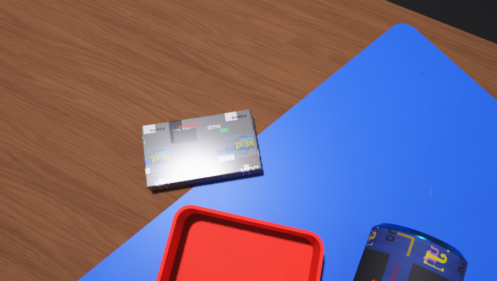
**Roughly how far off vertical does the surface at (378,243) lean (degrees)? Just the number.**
23

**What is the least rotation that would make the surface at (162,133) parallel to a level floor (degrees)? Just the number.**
0

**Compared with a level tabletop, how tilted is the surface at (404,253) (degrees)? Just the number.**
30

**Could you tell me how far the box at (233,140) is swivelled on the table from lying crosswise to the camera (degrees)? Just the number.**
10

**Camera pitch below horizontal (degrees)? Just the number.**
73

